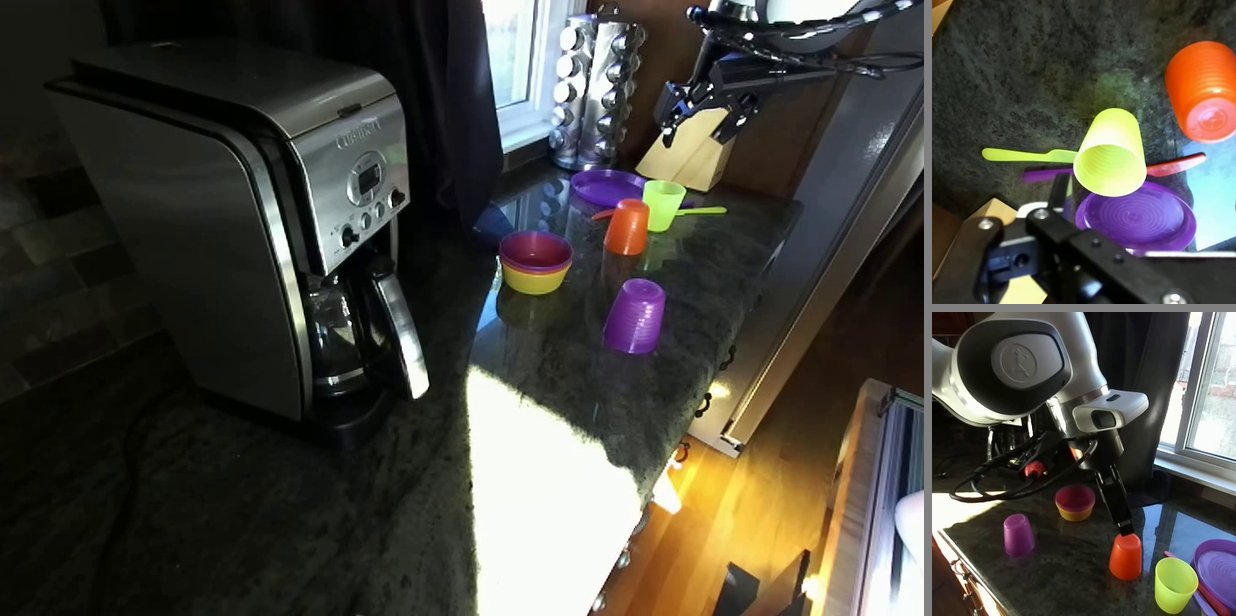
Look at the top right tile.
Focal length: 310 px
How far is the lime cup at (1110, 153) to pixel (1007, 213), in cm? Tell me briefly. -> 23.4 cm or so.
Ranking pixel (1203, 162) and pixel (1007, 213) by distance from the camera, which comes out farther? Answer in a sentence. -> Pixel (1007, 213) is farther.
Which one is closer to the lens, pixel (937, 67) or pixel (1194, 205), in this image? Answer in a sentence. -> I'd say pixel (937, 67).
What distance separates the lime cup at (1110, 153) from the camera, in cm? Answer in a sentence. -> It's 36.7 cm away.
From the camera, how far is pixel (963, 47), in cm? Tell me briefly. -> 35.6 cm from the camera.
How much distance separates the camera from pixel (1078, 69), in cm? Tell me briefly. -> Depth: 34.9 cm.
